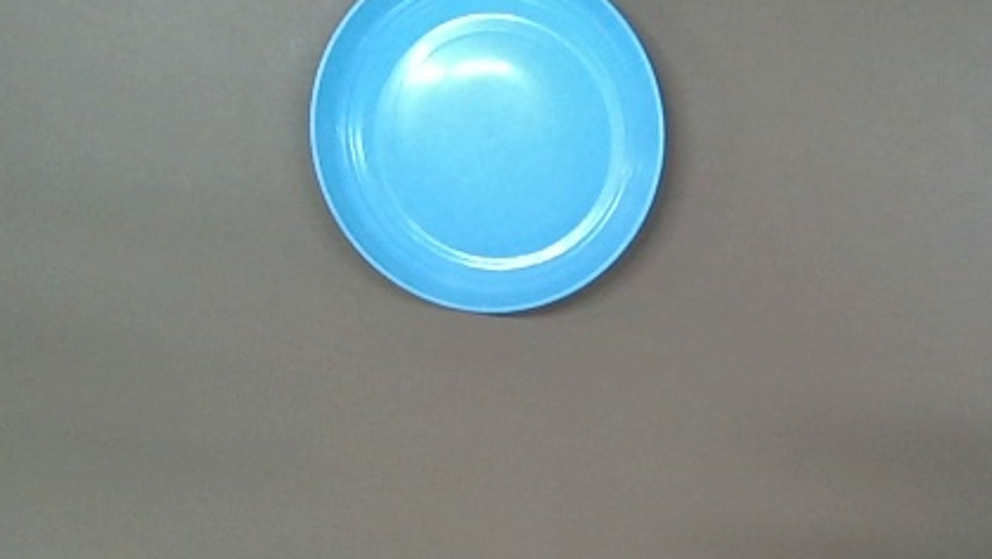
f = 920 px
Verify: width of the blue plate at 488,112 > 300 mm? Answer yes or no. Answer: no
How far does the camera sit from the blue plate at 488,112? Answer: About 53.0 cm from the camera.
